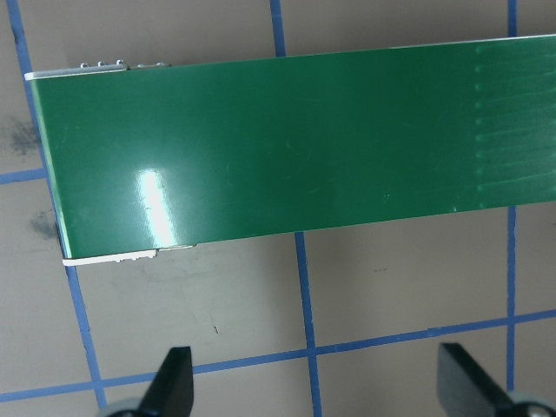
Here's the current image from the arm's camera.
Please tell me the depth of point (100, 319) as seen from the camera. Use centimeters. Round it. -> 43
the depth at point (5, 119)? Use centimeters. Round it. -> 39
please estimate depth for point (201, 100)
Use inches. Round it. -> 13
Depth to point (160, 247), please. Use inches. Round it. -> 14
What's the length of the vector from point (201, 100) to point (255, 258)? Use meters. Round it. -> 0.18
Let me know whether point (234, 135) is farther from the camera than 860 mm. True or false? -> False
